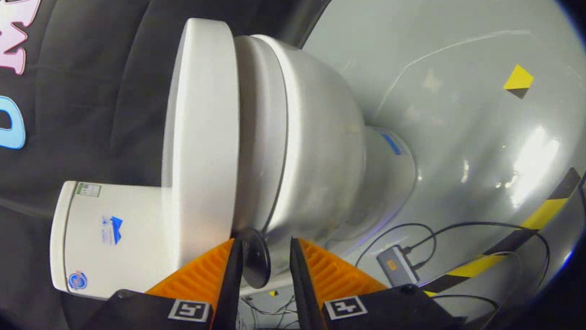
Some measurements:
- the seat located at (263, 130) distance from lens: 13.4 centimeters
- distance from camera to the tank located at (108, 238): 33.0 centimeters
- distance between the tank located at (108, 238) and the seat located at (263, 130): 42.9 centimeters
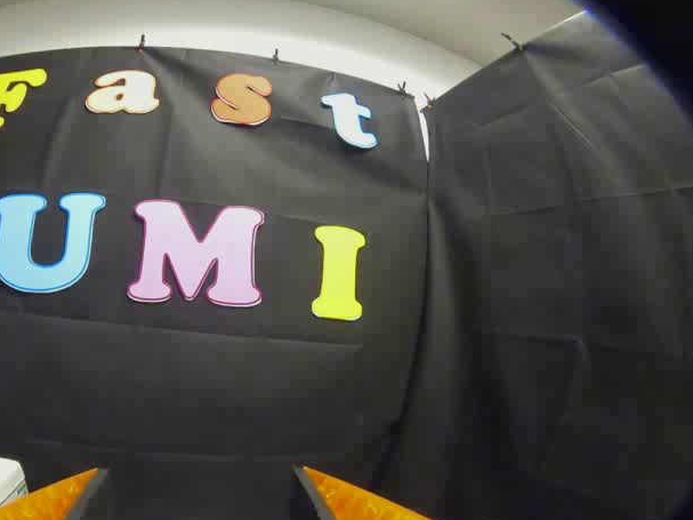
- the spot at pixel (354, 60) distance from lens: 140.9 centimeters
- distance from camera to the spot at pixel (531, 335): 88.7 centimeters
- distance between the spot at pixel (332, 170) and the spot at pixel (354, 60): 71.1 centimeters
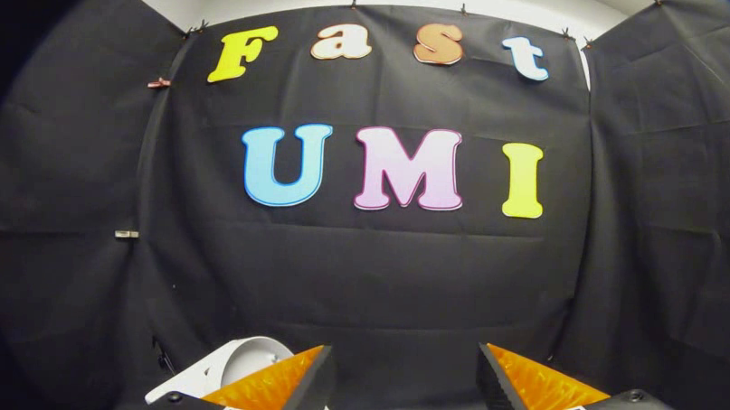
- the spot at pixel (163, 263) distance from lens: 97.9 centimeters
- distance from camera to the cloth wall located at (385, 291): 90.9 centimeters
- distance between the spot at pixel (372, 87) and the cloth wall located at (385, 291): 82.2 centimeters
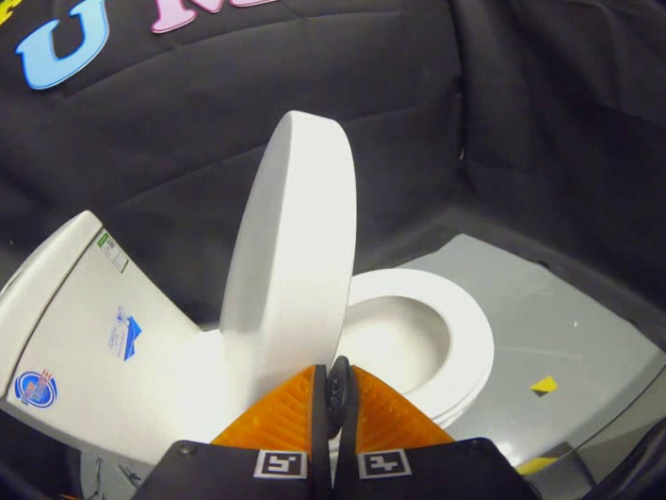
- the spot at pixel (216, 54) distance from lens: 56.4 centimeters
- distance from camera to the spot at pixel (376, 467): 6.2 centimeters
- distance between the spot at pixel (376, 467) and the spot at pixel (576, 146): 95.8 centimeters
